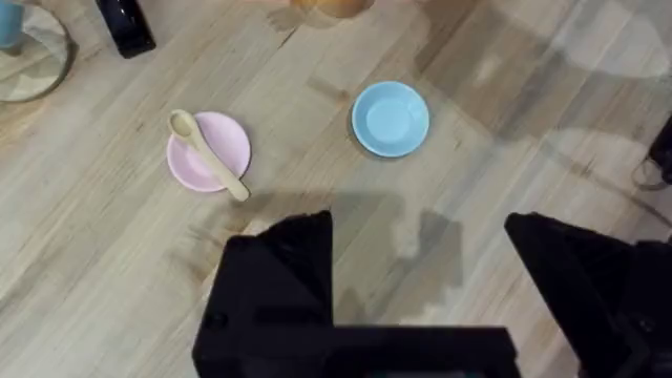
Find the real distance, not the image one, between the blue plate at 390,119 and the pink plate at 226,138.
16.7 cm
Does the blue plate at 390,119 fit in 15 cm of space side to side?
Yes
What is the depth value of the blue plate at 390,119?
39.6 cm
